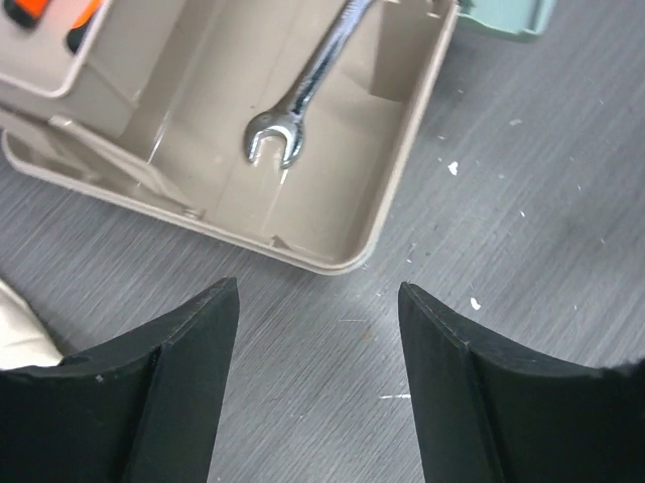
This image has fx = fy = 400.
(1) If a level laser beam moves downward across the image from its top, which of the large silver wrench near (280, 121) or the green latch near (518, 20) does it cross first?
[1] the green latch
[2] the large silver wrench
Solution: [1] the green latch
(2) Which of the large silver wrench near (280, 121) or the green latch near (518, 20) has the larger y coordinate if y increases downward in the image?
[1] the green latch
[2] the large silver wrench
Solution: [2] the large silver wrench
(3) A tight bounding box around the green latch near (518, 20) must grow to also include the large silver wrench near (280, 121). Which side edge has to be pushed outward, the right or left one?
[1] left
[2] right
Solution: [1] left
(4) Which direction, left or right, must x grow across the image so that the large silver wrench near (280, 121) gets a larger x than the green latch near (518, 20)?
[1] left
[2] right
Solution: [1] left
